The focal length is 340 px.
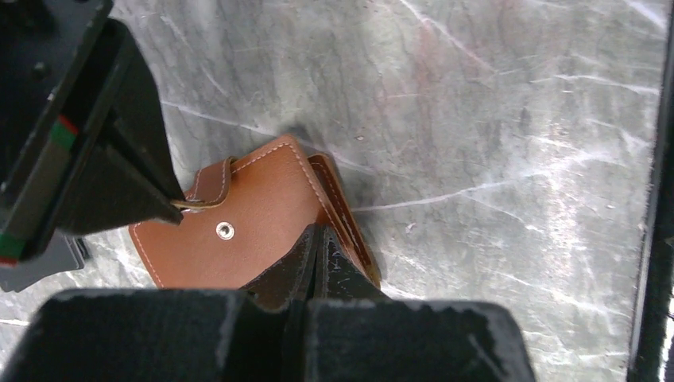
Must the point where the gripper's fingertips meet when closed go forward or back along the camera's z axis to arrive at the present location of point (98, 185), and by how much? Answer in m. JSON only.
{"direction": "back", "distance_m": 0.065}

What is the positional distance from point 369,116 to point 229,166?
0.064 metres

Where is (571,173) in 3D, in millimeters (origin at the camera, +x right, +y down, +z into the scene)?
(92, -8, 132)

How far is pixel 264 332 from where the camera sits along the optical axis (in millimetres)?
44

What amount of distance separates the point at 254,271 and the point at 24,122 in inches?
4.34

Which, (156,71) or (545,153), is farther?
(156,71)

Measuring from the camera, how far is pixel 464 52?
0.130 m

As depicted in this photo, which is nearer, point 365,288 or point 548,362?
point 365,288

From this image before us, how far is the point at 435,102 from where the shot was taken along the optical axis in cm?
13.8

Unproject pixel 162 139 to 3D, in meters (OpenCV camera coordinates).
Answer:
(-0.059, -0.018, 0.115)

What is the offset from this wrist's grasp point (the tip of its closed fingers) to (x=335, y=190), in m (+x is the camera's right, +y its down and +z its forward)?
(0.006, -0.019, 0.005)

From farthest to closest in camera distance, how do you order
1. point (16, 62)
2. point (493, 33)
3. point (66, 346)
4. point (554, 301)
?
point (554, 301) > point (493, 33) > point (16, 62) > point (66, 346)

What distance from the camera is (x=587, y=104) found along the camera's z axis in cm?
12.5

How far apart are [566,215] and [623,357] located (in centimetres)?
7.1

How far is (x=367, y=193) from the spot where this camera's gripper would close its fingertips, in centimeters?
2.7

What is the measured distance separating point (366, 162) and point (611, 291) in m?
0.115

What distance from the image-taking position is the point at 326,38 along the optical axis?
0.142m

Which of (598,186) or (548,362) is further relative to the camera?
(548,362)

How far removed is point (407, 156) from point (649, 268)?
10.6 cm

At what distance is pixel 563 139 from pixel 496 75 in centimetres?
3.6

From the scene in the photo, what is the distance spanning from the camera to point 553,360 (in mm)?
156

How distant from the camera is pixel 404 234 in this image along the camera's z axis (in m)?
0.157

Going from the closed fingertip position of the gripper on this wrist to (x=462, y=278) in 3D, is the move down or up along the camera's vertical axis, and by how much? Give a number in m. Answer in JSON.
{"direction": "down", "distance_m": 0.021}

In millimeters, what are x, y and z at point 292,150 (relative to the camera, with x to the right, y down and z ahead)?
(-18, -18, 143)

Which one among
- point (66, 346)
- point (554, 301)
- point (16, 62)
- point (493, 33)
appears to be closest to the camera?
point (66, 346)

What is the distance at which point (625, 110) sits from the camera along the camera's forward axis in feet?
0.401

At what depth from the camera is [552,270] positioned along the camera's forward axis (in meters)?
0.145
